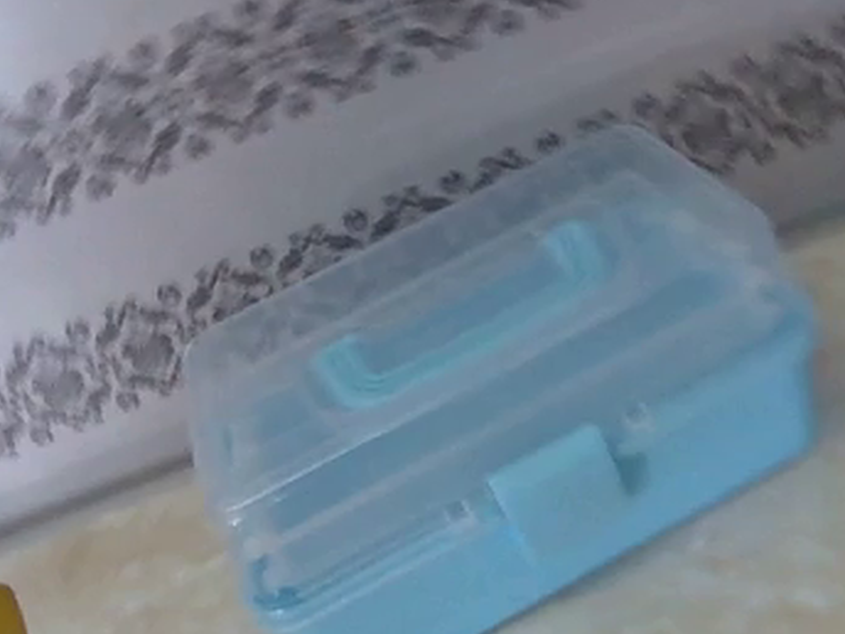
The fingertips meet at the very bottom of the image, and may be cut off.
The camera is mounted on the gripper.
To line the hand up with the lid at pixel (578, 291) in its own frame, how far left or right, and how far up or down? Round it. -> The gripper should go 3 cm to the right and 11 cm down.
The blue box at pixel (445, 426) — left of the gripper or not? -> Yes
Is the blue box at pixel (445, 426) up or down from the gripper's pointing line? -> Go down.
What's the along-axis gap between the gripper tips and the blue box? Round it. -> 24 cm ahead.
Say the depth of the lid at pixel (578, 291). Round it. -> It's roughly 40 cm from the lens.
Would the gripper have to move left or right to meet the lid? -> Should be right.
